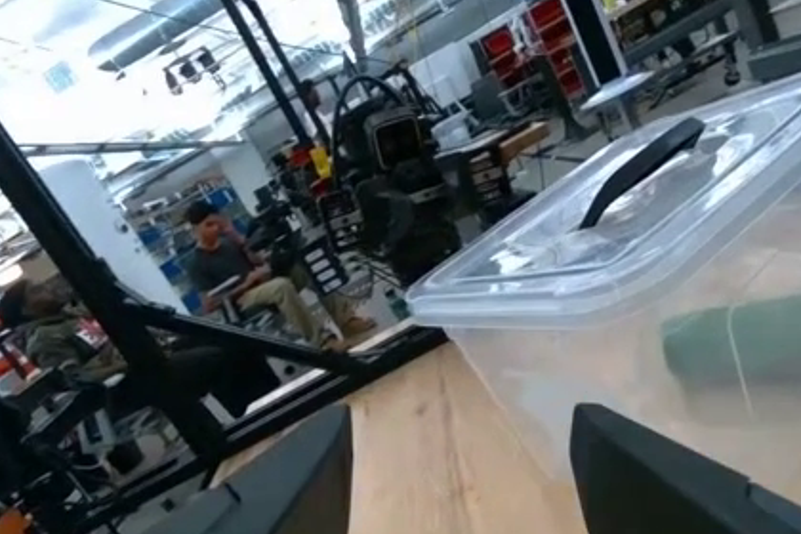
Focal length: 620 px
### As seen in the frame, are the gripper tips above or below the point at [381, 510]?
Above

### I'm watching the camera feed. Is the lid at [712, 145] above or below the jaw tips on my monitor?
Above

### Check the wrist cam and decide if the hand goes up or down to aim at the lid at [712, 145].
Up

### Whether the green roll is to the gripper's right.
Yes

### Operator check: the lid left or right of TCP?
Right

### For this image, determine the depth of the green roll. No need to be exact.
0.30m

